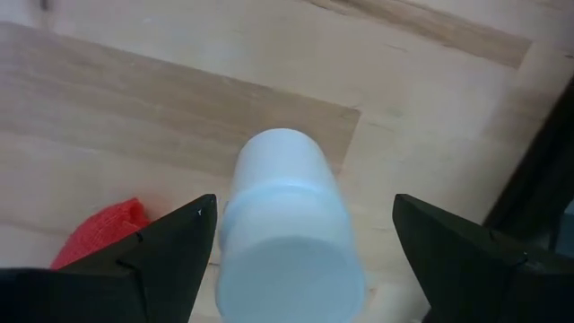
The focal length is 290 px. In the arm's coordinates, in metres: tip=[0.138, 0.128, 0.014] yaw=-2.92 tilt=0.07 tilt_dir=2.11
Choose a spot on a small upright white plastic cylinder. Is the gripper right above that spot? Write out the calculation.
Small upright white plastic cylinder: pixel (287, 225)
Going straight down, the gripper lands at: (314, 212)
Error right in the image ≈ -0.012 m
Error up in the image ≈ 0.021 m, ignoring height (the point only appears below the landing spot because of the viewpoint)
Image right, in the arm's axes = (cos(yaw), sin(yaw)) = (cos(-2.92), sin(-2.92)) = (-0.976, -0.220)
Image up, in the arm's axes = (-sin(yaw), cos(yaw)) = (0.220, -0.976)
Move = error right × image right + error up × image up = -0.012 × (-0.976, -0.220) + 0.021 × (0.220, -0.976) = (0.016, -0.018) m
New position = tip + move = (0.138, 0.128) + (0.016, -0.018) = (0.154, 0.110) m
Length of the move = √(0.016² + (-0.018)²) = 0.024 m
Lined up (within 0.02 m)? 0.024 ≥ 0.02, so no
